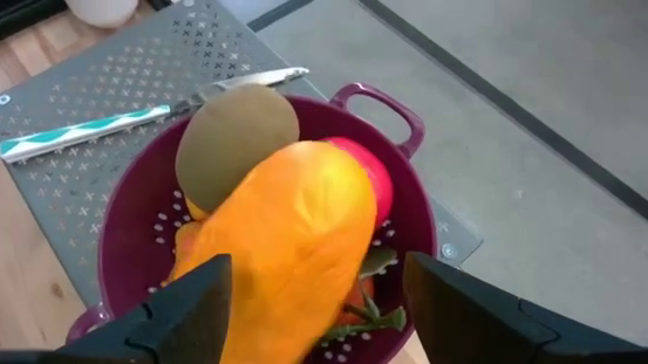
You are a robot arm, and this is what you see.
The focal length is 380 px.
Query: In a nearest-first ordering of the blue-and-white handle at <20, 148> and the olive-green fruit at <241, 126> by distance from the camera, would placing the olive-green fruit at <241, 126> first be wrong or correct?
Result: Correct.
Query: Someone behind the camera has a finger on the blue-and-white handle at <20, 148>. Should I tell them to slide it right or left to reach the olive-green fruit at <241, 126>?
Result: Right.
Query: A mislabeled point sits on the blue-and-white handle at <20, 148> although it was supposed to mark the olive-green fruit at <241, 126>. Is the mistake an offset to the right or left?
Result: Left.
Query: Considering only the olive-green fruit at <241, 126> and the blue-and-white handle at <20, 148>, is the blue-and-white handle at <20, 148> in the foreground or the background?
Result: The background.
